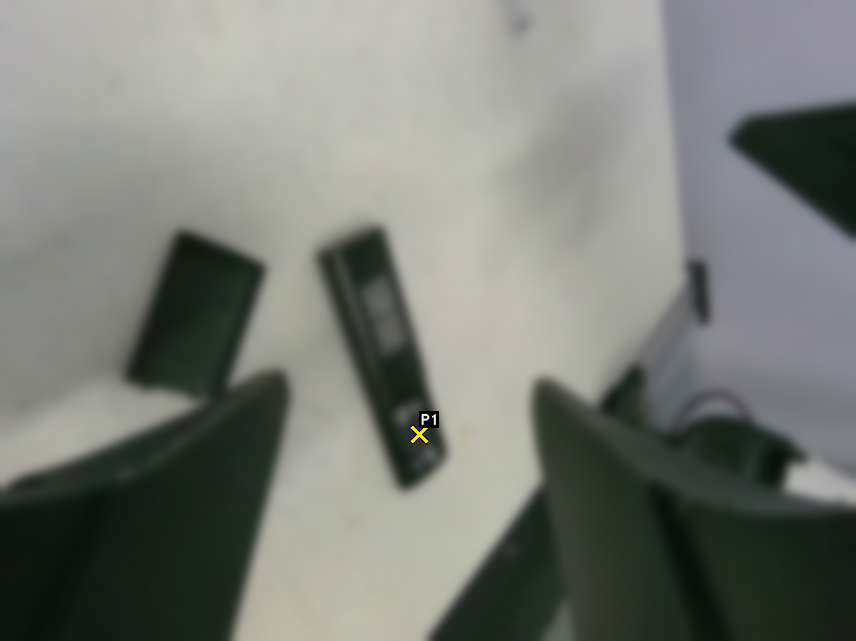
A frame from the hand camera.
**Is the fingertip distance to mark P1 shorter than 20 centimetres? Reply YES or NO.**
YES

